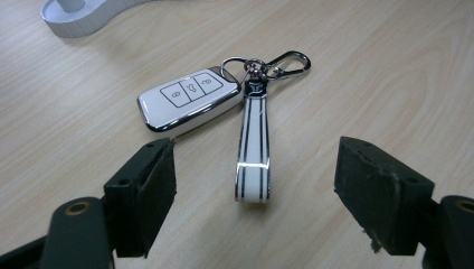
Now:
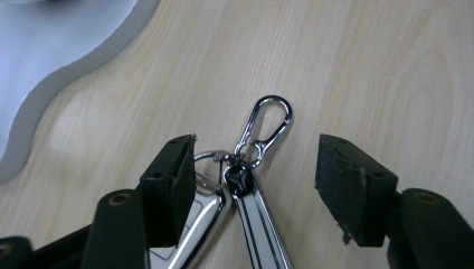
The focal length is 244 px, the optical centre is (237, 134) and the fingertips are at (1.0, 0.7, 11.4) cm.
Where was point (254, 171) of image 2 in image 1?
[267, 89]
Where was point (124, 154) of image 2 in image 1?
[174, 51]
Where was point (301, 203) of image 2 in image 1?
[292, 121]
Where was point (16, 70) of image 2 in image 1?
out of view
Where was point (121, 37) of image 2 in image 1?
out of view
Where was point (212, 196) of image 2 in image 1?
[233, 84]
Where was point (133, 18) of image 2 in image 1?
out of view
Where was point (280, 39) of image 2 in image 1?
[320, 29]
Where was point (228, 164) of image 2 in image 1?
[251, 76]
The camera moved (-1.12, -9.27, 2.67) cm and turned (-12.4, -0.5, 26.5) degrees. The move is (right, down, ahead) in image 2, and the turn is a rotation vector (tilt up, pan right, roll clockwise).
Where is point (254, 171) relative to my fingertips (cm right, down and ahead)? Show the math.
In image 1: (267, 89)
Lens distortion: small
Without the rotation = (267, 89) rotated by (12.4, 0.5, -26.5) degrees = (234, 23)
Disparity in y = 23 − 171 = -148 px
Pixels from centre = 23 − 134 = -111 px
Depth = (focal length × move down − pixels from centre × move ahead) / disparity = (244 × (-9.27) − (-111) × 2.67) / (-148) = (-2261.88 − (-296.37)) / (-148) = -1965.51 / (-148) = 13.3 cm
Right of the camera = (x − centre x) × depth / focal length = (254 − 237) × 13.3 / 244 = 0.9 cm
Down from the camera = (y − centre y) × depth / focal length = (171 − 134) × 13.3 / 244 = 2.0 cm
Offset = (right, down, depth) − fingertips = (0.9, 2.0, 13.3) − (1.0, 0.7, 11.4) = (-0.1, 1.3, 1.9) cm
Would the fingertips close on that exact spot? maybe
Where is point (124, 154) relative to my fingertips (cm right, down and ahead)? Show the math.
In image 1: (174, 51)
Lens distortion: small
Without the rotation = (174, 51) rotated by (12.4, 0.5, -26.5) degrees = (125, 30)
Disparity in y = 30 − 154 = -124 px
Pixels from centre = 30 − 134 = -104 px
Depth = (focal length × move down − pixels from centre × move ahead) / disparity = (244 × (-9.27) − (-104) × 2.67) / (-124) = (-2261.88 − (-277.68)) / (-124) = -1984.2 / (-124) = 16.0 cm
Right of the camera = (x − centre x) × depth / focal length = (124 − 237) × 16.0 / 244 = -7.4 cm
Down from the camera = (y − centre y) × depth / focal length = (154 − 134) × 16.0 / 244 = 1.3 cm
Offset = (right, down, depth) − fingertips = (-7.4, 1.3, 16.0) − (1.0, 0.7, 11.4) = (-8.4, 0.6, 4.6) cm
Would the fingertips close on that exact spot? no
